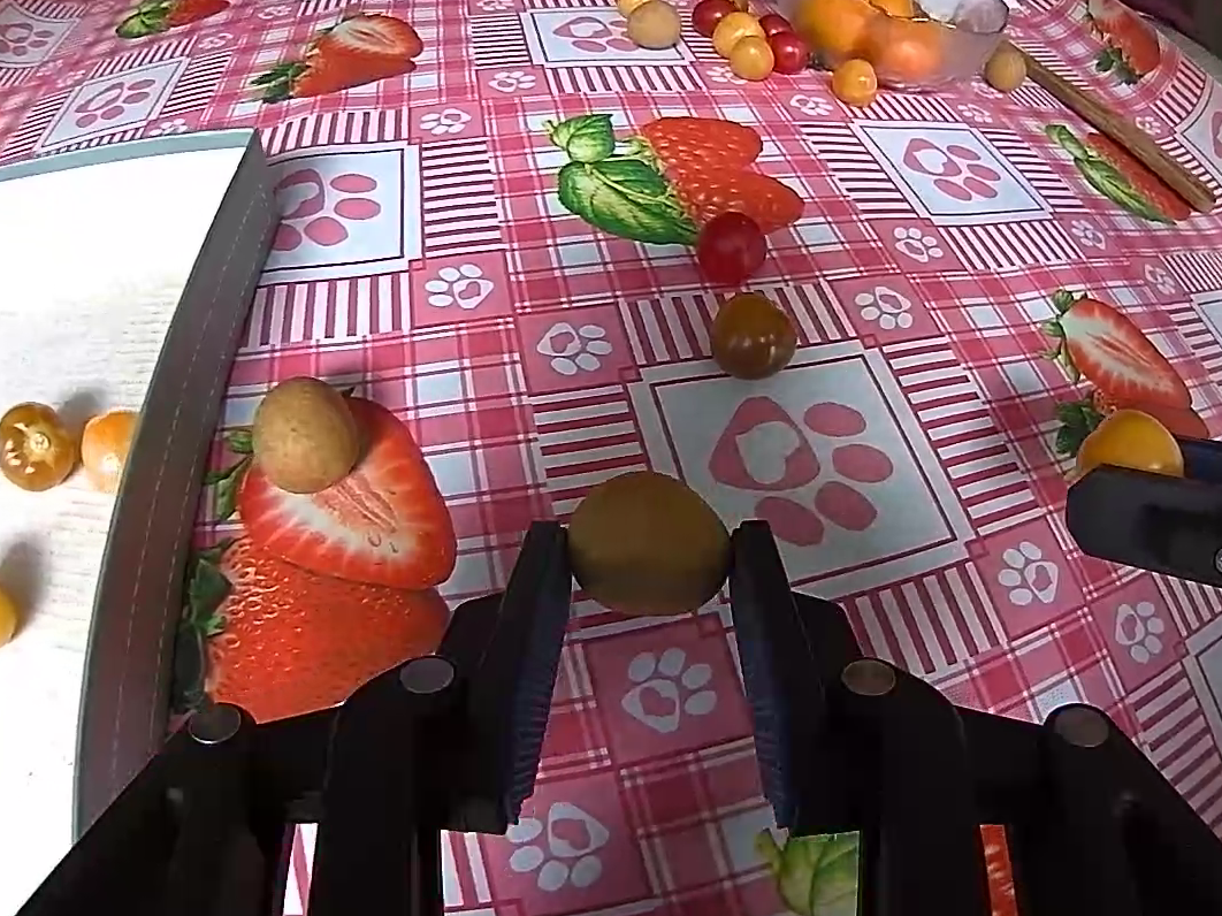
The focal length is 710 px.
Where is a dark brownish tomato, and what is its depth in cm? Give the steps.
Position in the image: (751, 335)
Endpoints: (754, 292), (754, 380)
Size in the image = 380 - 292 = 88 px
Real size ≈ 2.3 cm
Depth = focal length × real size / size in the image = 710 × 2.3 / 88 = 18.6 cm
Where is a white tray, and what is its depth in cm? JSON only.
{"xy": [173, 403], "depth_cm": 13.3}
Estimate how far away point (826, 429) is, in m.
0.185
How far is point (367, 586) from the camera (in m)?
0.143
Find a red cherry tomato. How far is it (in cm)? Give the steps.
Position in the image: (733, 247)
Endpoints: (702, 275), (758, 224)
Size in the image = √((758 - 702)² + (275 - 224)²) = 76 px
Real size ≈ 2.3 cm
Depth = focal length × real size / size in the image = 710 × 2.3 / 76 = 21.5 cm
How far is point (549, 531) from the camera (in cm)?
11.4
